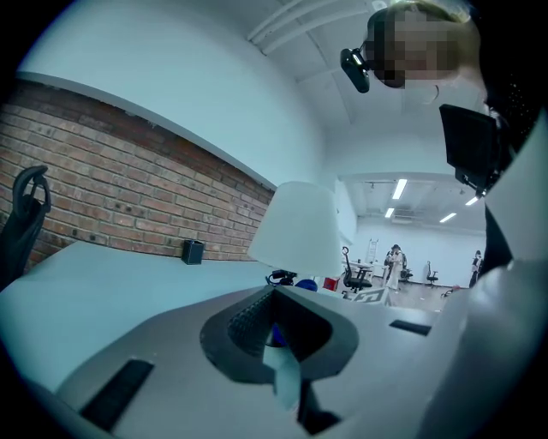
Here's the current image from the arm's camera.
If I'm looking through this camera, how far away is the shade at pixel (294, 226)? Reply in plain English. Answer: From where the picture was taken, the shade at pixel (294, 226) is about 22.0cm away.
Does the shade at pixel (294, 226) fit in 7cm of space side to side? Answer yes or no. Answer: No
